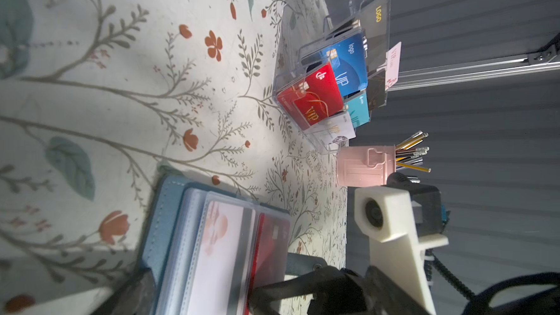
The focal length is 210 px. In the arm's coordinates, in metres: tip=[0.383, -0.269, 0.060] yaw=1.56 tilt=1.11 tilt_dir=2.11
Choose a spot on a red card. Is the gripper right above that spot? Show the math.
Red card: pixel (311, 100)
Spot straight below the gripper: (197, 262)
Offset right in the image ≈ 0.143 m
Offset up in the image ≈ 0.111 m
Image right, in the arm's axes = (cos(yaw), sin(yaw)) = (cos(1.56), sin(1.56)) = (0.011, 1.000)
Image up, in the arm's axes = (-sin(yaw), cos(yaw)) = (-1.000, 0.011)
Move = offset right × image right + offset up × image up = 0.143 × (0.011, 1.000) + 0.111 × (-1.000, 0.011) = (-0.109, 0.144) m
Goal = tip + move = (0.383, -0.269) + (-0.109, 0.144) = (0.274, -0.125) m
Distance to move = √((-0.109)² + 0.144²) = 0.181 m
Lined up (within 0.02 m)? 0.181 ≥ 0.02, so no
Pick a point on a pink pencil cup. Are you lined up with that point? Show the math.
Pink pencil cup: pixel (365, 163)
Spot straight below the gripper: (197, 262)
Offset right in the image ≈ 0.428 m
Offset up in the image ≈ 0.047 m
Image right, in the arm's axes = (cos(yaw), sin(yaw)) = (cos(1.56), sin(1.56)) = (0.011, 1.000)
Image up, in the arm's axes = (-sin(yaw), cos(yaw)) = (-1.000, 0.011)
Move = offset right × image right + offset up × image up = 0.428 × (0.011, 1.000) + 0.047 × (-1.000, 0.011) = (-0.042, 0.429) m
Goal = tip + move = (0.383, -0.269) + (-0.042, 0.429) = (0.341, 0.160) m
Distance to move = √((-0.042)² + 0.429²) = 0.431 m
Lined up (within 0.02 m)? 0.431 ≥ 0.02, so no
